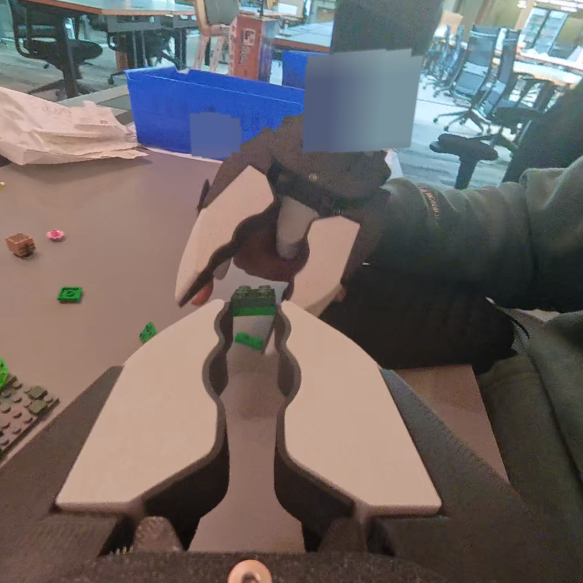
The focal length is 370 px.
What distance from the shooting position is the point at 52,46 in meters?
2.833

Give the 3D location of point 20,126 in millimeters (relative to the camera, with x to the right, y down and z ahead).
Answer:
(-364, -215, 481)

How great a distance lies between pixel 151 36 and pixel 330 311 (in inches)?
182.61

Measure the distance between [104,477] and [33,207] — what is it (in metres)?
0.442

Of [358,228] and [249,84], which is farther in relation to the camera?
[249,84]

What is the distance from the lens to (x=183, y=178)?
0.538m

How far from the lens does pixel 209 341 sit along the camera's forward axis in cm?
10.1

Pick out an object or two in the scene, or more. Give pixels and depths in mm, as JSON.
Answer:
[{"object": "green tile", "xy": [70, 295], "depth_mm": 285}, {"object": "grey table", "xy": [103, 236], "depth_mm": 375}]

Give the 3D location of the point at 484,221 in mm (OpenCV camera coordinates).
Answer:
(171, -59, 362)

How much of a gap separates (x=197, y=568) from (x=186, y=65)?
5198 mm

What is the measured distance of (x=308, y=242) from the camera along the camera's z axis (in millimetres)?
213

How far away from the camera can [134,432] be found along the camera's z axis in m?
0.070

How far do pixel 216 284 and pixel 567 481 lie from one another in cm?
28.4

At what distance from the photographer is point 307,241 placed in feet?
0.704

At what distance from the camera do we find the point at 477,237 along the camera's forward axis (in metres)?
0.361

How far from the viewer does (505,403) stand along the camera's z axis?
26.6cm
